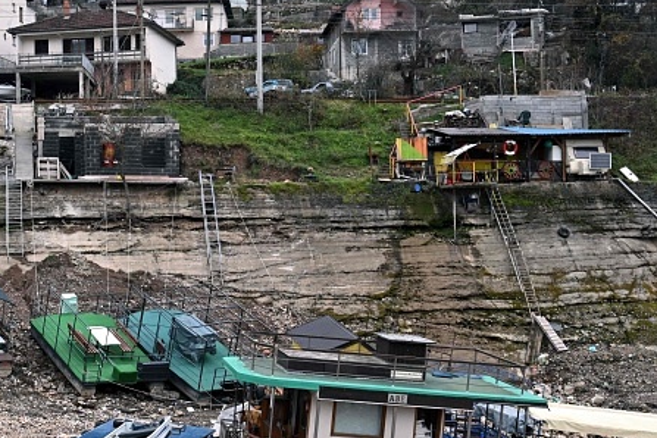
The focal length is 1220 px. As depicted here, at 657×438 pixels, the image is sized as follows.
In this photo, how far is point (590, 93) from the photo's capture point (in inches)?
2162

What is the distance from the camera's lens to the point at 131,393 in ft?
98.9

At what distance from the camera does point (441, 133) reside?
43711 mm

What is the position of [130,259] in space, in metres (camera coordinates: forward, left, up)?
(39.88, 6.53, -1.33)

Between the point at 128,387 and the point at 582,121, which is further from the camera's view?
the point at 582,121

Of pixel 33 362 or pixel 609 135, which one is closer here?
pixel 33 362

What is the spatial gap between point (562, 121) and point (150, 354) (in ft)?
83.5

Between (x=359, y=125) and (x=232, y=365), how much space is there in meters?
28.1

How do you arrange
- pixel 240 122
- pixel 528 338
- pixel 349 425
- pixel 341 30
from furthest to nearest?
1. pixel 341 30
2. pixel 240 122
3. pixel 528 338
4. pixel 349 425

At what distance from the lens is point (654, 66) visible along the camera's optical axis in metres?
58.7

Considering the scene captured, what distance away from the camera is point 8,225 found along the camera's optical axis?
39.6 metres

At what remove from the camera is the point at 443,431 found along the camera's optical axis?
23546 millimetres

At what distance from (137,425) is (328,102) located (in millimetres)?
30341

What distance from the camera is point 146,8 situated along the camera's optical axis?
6629cm

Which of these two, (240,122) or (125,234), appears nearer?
(125,234)

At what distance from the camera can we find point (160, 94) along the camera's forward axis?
53246 millimetres

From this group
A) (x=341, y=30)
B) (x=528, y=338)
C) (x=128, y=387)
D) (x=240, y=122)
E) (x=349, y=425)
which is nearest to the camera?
(x=349, y=425)

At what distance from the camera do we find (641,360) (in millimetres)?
38409

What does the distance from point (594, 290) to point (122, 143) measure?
57.4 ft

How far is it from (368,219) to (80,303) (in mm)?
10378

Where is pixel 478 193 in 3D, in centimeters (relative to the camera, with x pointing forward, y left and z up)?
(4248, -514, 89)

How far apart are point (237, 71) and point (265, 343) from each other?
2555cm

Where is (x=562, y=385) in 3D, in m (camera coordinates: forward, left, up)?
(35.31, -6.63, -4.75)
